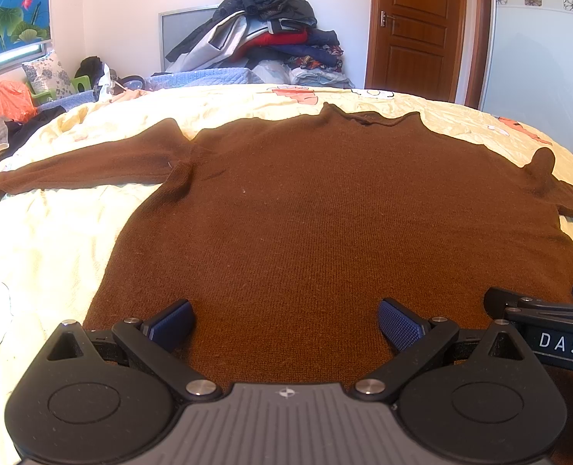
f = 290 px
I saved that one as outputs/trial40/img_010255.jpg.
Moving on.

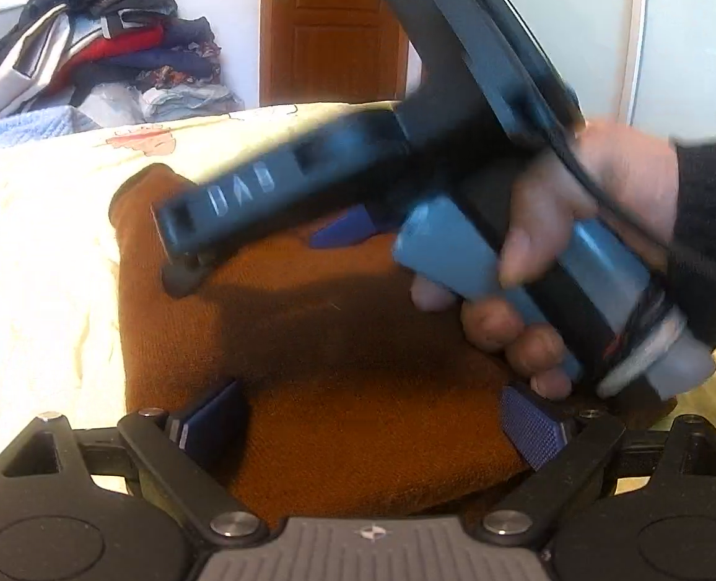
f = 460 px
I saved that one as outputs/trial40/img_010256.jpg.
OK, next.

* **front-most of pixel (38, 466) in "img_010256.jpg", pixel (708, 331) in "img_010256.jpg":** pixel (38, 466) in "img_010256.jpg"
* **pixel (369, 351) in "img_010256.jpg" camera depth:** 6.6 inches
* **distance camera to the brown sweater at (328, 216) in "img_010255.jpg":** 8.0 inches
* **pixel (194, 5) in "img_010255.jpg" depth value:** 67.2 inches
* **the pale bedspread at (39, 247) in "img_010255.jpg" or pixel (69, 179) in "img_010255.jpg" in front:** the pale bedspread at (39, 247) in "img_010255.jpg"
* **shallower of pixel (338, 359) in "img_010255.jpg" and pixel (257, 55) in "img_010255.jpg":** pixel (338, 359) in "img_010255.jpg"
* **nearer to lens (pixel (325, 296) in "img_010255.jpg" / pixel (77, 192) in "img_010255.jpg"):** pixel (325, 296) in "img_010255.jpg"
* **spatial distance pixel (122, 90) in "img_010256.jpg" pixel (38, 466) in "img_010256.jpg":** 76.6 inches
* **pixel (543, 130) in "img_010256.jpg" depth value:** 4.6 inches
